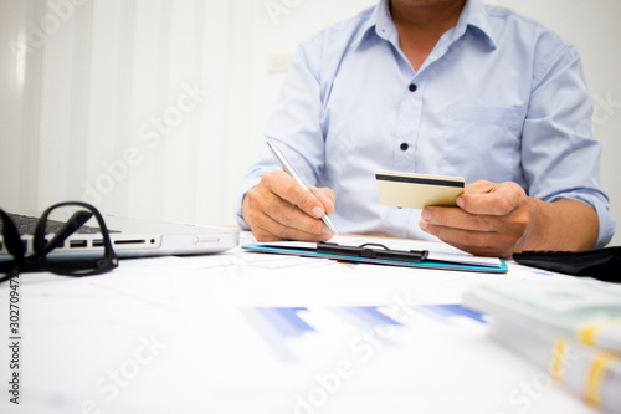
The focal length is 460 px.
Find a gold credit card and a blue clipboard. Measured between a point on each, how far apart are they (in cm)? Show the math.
Gold credit card: at (417, 189), depth ~ 41.2 cm
Blue clipboard: at (375, 256), depth ~ 39.5 cm
Offset across the image ~ 7.1 cm
Depth offset = 41.2 - 39.5 = 1.7 cm
Straight-line distance = sqrt(offset across the image**2 + depth offset**2) = sqrt(7.1**2 + 1.7**2) = 7.3 cm
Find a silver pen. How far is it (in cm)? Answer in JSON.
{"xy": [297, 179], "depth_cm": 48.4}
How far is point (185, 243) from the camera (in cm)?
38.4
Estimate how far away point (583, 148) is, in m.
0.66
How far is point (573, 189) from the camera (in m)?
0.63
